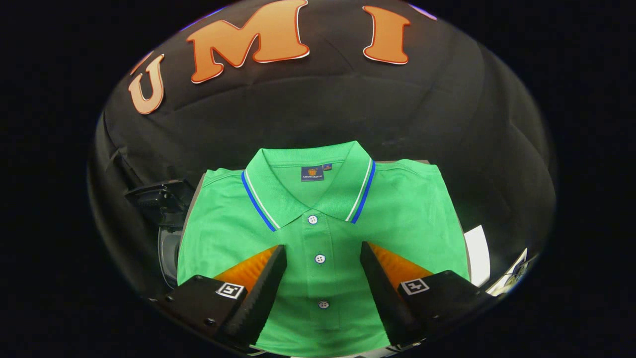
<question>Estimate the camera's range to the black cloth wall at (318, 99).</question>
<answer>That's 47.5 cm.</answer>
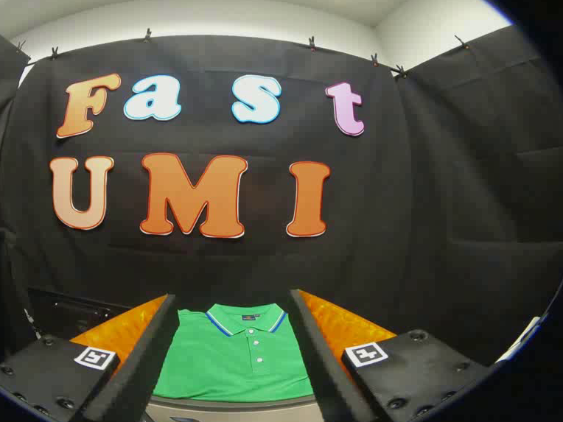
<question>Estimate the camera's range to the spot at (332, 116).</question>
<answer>That's 92.6 cm.</answer>
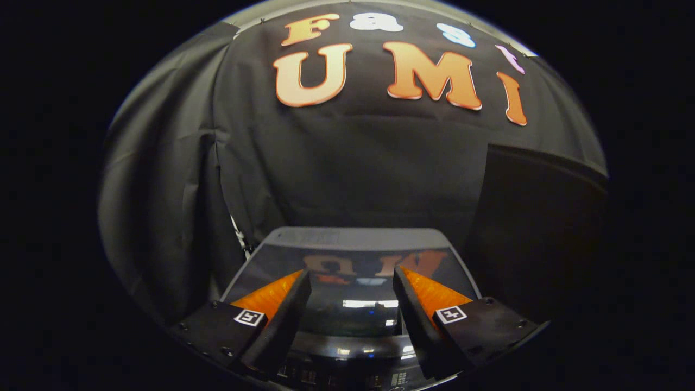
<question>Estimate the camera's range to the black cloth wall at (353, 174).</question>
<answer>That's 61.8 cm.</answer>
